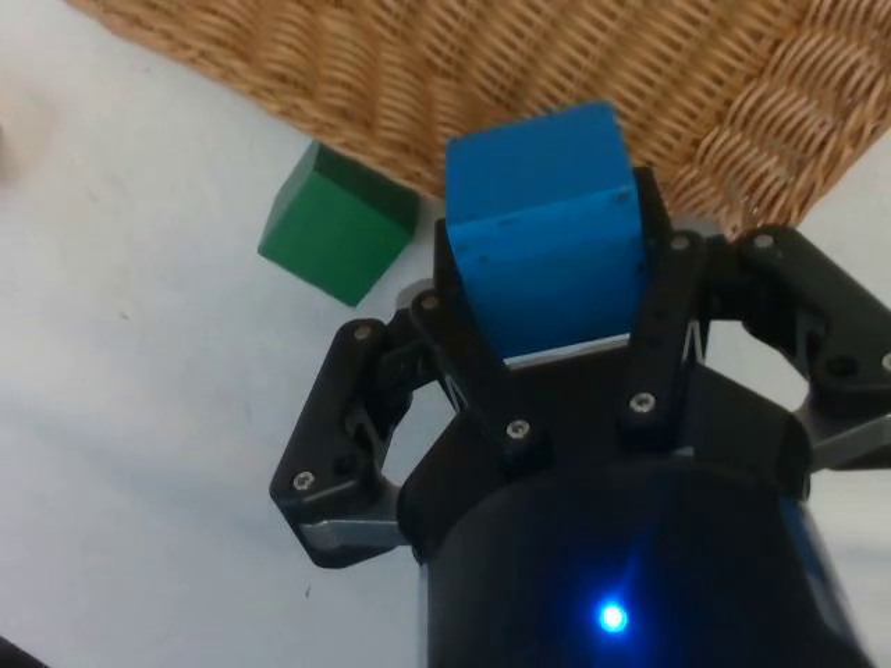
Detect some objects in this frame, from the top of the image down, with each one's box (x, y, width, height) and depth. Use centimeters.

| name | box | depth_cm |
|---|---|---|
| wicker basket | [70, 0, 821, 235] | 34.6 |
| green block | [259, 143, 160, 163] | 34.9 |

